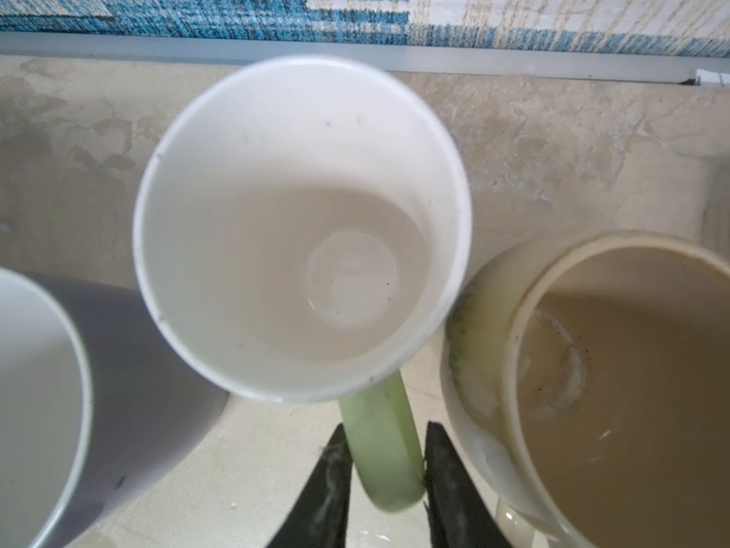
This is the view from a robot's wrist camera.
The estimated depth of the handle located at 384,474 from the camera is 0.082 m.
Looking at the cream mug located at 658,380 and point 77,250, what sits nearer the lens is the cream mug located at 658,380.
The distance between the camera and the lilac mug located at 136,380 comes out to 0.110 m.
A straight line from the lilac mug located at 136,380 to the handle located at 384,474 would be 0.087 m long.
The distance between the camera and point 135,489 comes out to 0.120 m.
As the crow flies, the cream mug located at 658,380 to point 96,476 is 0.203 m.
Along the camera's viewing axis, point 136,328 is 0.120 m out.
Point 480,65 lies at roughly 0.207 m from the camera.
